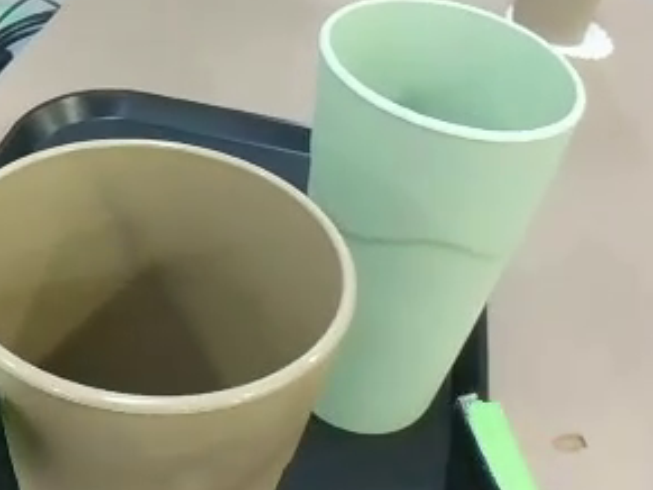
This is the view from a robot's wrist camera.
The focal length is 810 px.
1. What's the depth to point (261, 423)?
14.9 cm
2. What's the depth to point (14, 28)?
73.4 cm
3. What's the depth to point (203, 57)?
54.2 cm
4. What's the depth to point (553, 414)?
36.0 cm
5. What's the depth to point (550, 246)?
45.0 cm
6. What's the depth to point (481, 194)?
23.5 cm
